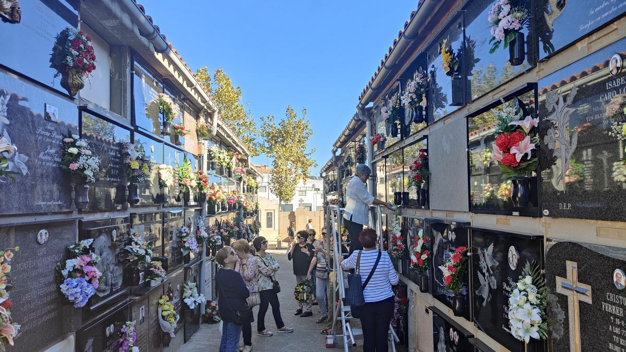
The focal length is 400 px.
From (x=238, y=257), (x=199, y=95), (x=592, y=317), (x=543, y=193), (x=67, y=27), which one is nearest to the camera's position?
(x=592, y=317)

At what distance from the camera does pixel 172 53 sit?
6.46 m

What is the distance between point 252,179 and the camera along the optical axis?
2270cm

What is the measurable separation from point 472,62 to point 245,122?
2437cm

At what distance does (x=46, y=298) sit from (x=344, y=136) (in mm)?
11848

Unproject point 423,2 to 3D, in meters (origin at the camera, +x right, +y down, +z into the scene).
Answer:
(1.28, -2.01, 4.65)

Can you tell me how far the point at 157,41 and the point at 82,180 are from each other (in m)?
2.62

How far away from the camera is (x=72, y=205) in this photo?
3.91 metres

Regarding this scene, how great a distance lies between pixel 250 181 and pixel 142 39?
16077 mm

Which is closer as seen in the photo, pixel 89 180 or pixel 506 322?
pixel 506 322

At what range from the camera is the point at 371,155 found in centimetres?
1033

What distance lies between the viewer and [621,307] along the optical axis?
203cm

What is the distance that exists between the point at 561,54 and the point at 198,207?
27.7 ft

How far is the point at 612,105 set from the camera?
2.08 m

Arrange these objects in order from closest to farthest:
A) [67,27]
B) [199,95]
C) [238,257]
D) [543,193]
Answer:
[543,193] → [67,27] → [238,257] → [199,95]

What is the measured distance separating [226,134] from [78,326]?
9.90 metres

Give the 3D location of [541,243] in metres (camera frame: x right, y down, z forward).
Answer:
(1.59, 0.47, 2.79)

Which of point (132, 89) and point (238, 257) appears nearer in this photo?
point (132, 89)

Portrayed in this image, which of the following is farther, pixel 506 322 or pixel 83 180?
pixel 83 180

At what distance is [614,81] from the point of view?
2055 mm

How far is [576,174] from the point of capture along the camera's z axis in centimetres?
240

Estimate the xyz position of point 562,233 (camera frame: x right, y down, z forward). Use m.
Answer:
(1.62, 0.38, 2.60)

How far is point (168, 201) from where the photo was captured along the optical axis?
7.27m
